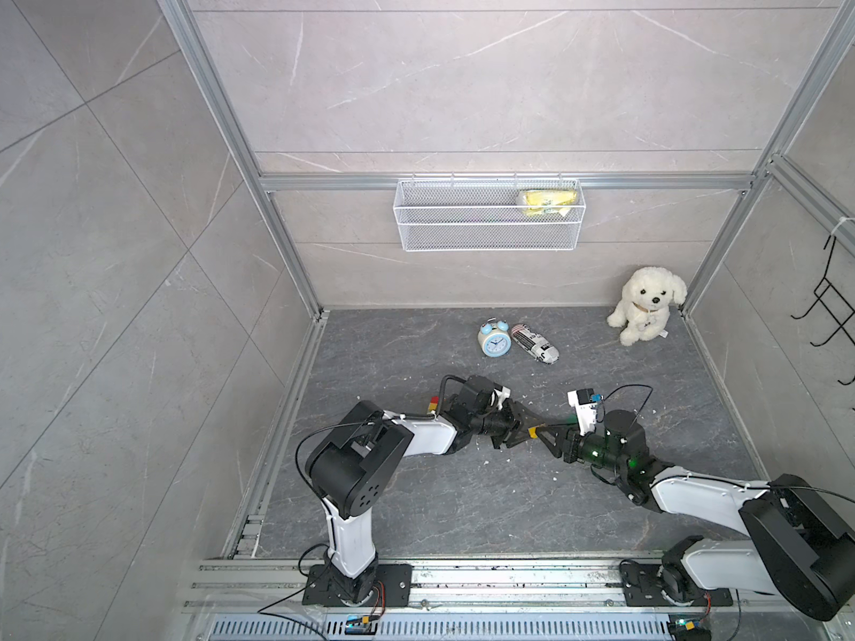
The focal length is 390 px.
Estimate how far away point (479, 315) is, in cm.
121.7
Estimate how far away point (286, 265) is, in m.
1.102
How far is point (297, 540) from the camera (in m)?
0.810
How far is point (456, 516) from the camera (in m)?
0.836
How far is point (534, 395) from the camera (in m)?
1.030
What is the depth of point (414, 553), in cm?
79.3
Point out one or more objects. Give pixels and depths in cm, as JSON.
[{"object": "blue alarm clock", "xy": [495, 338], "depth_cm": 106.2}, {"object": "white plush dog", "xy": [643, 311], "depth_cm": 106.1}]
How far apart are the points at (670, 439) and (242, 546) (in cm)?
98.8
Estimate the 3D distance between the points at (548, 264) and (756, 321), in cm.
55.4
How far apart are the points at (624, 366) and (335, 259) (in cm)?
88.1
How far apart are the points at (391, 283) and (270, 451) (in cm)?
56.3
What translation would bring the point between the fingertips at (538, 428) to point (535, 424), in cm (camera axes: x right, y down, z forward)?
-1.4, -1.7, -4.1
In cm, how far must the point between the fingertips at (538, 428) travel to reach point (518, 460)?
9.9
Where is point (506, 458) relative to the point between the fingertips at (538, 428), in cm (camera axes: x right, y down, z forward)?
-7.0, 7.9, 3.6
